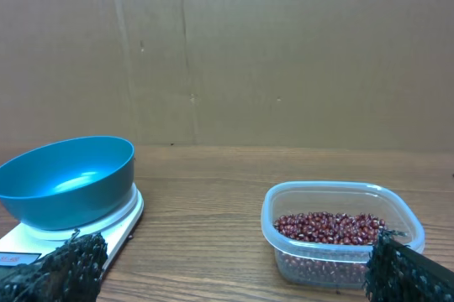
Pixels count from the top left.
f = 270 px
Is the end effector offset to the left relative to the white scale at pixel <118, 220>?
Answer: no
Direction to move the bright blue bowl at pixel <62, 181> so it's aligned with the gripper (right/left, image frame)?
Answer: right
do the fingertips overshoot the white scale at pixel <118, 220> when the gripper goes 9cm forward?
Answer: no
